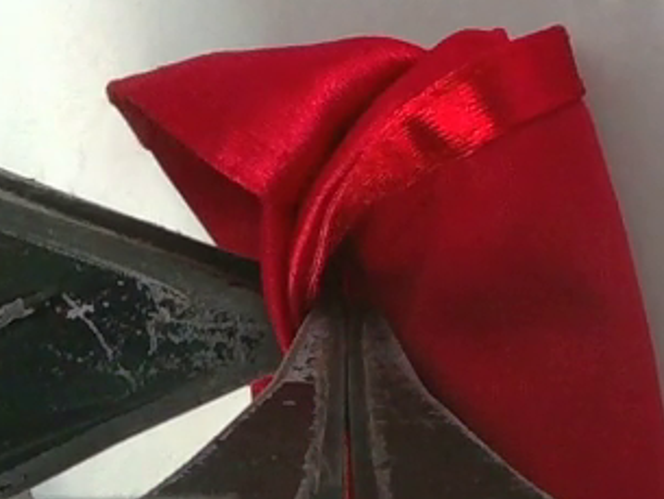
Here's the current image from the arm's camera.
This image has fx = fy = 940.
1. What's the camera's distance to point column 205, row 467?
Maybe 8.6 cm.
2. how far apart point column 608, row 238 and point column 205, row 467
Somewhere around 5.8 cm.
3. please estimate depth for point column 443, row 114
It's roughly 11.9 cm from the lens.
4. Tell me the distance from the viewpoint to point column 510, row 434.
Estimated at 12.3 cm.
